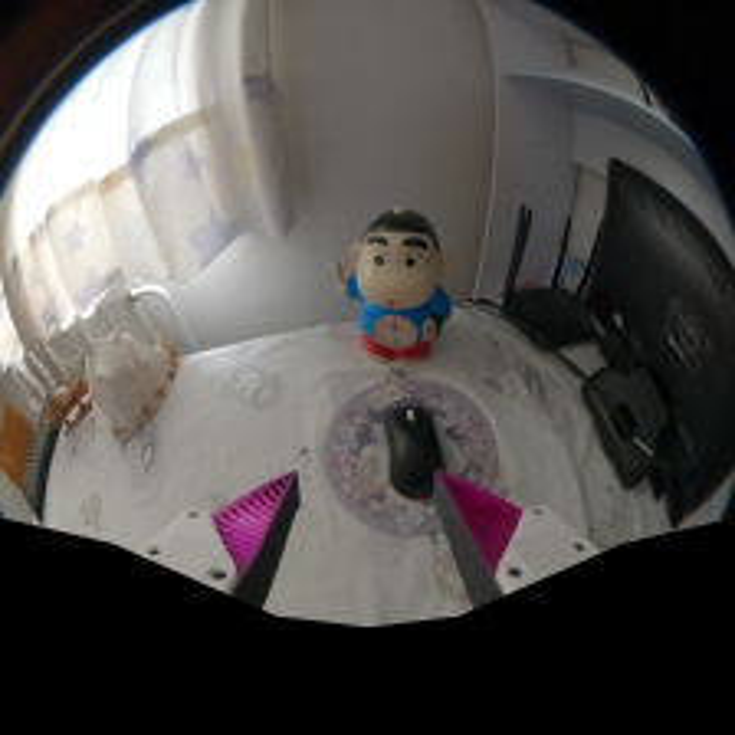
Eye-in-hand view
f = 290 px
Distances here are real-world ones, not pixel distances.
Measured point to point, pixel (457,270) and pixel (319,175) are forty-four centimetres apart.
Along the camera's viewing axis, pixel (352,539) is twenty-eight centimetres out.
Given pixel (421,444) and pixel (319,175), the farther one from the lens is pixel (319,175).
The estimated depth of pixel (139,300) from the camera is fifty-six centimetres.
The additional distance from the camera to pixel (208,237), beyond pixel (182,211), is eight centimetres.
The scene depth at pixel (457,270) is seventy-three centimetres.
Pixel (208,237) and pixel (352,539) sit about fifty-seven centimetres from each other.
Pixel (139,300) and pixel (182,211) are thirty-five centimetres apart.
